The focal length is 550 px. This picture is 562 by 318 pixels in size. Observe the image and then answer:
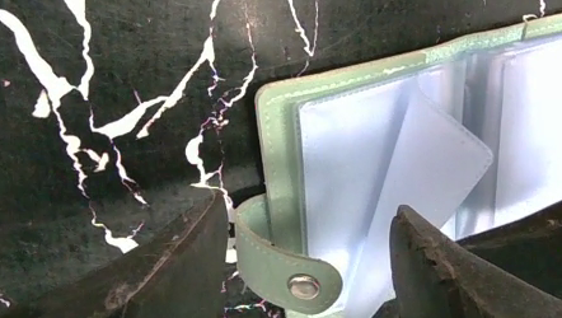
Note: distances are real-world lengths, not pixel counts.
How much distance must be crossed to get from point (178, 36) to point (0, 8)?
4.5 centimetres

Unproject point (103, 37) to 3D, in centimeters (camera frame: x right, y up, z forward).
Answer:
(-4.8, 3.3, 15.0)

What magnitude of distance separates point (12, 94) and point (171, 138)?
1.75 inches

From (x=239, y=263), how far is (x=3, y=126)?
80 mm

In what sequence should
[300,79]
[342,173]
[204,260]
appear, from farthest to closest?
[342,173] → [300,79] → [204,260]

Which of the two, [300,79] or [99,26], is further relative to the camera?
[300,79]

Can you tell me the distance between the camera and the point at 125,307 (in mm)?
79

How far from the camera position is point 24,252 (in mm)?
172

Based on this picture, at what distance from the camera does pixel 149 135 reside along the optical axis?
0.549 ft

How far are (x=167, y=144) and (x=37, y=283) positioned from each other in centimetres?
6.1

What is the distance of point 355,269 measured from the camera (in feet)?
0.71

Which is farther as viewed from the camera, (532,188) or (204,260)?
(532,188)

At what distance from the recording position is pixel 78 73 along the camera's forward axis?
153 millimetres

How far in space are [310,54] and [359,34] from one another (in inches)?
0.68

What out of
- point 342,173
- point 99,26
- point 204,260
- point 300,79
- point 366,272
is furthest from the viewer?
point 366,272

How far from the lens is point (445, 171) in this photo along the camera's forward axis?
0.649ft

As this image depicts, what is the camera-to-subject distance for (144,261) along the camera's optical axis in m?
0.10

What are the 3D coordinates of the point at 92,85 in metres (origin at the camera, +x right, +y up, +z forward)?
(-0.052, 0.020, 0.155)

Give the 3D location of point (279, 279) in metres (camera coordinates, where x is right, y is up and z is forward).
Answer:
(0.000, -0.036, 0.167)

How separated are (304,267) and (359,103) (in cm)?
5.8

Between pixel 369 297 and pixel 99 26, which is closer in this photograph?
pixel 99 26

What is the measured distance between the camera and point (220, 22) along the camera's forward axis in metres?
0.16

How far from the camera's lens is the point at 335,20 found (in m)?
0.17
